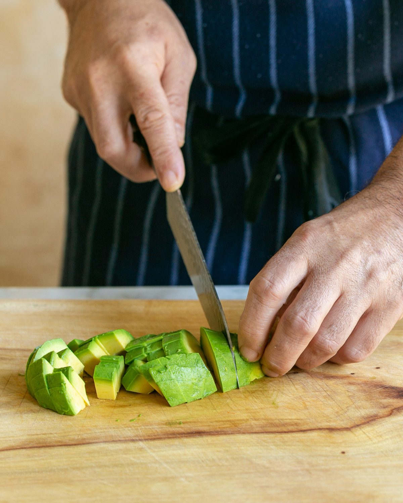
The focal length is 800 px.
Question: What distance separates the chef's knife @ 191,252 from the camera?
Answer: 51.3 cm.

